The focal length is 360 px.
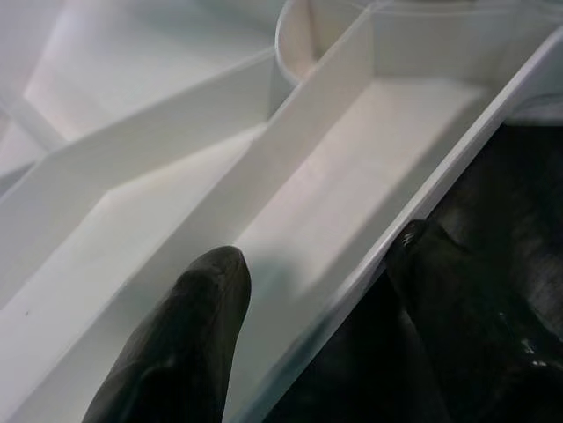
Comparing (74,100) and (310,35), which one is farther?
(74,100)

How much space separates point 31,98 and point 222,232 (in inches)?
6.85

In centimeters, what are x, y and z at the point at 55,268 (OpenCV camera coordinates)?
(-11.6, 2.9, 18.2)

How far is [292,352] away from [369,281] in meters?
0.030

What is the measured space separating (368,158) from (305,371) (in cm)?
7.9

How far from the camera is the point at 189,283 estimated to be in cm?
7.4

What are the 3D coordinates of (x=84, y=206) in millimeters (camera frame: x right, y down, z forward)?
(-104, -2, 185)

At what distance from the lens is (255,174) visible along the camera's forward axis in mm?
136

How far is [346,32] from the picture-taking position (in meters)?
0.130

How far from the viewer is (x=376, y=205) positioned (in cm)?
13.0

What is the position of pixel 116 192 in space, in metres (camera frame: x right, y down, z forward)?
(-0.087, -0.010, 0.186)

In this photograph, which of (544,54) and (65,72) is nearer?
(544,54)

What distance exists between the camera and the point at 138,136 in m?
0.172

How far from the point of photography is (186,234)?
13.2 centimetres

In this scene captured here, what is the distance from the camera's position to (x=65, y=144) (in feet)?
0.582

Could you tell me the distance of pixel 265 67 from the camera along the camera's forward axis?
140 mm

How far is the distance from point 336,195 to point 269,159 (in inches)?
1.13

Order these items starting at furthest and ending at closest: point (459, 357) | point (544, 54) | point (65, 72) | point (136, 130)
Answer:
point (65, 72) > point (136, 130) > point (544, 54) > point (459, 357)

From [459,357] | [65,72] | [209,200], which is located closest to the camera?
[459,357]

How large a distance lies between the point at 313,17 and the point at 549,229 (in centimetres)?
11.3

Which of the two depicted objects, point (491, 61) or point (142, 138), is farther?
point (142, 138)

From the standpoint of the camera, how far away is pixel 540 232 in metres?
0.112

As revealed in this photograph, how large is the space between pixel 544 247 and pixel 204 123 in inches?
5.35
